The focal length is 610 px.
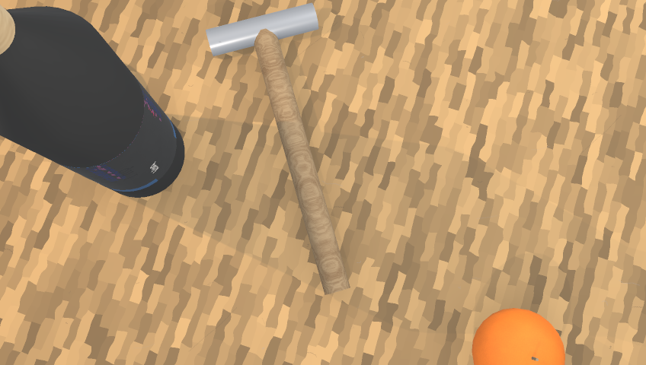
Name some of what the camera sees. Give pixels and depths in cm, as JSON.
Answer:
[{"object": "hammer", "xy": [289, 124], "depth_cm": 58.3}]

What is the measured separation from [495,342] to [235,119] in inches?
12.70

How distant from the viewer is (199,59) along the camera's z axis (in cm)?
61.7

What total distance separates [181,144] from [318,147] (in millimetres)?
134

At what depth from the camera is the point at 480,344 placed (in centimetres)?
53.1

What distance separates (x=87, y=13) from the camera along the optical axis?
0.622 m

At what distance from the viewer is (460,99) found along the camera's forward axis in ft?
2.030

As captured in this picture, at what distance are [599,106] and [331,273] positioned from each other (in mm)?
326

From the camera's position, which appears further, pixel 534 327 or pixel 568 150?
pixel 568 150

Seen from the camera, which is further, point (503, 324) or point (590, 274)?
point (590, 274)

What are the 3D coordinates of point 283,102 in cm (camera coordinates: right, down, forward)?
(-3.9, -7.8, 58.6)

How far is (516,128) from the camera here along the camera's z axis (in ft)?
2.020

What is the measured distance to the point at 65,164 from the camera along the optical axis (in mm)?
431

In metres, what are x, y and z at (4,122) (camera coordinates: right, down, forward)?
(-0.184, -0.035, 0.350)

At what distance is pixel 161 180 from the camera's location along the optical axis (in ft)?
1.846

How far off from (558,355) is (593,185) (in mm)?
186

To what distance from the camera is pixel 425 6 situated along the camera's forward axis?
0.635 metres

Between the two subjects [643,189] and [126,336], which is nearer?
[126,336]
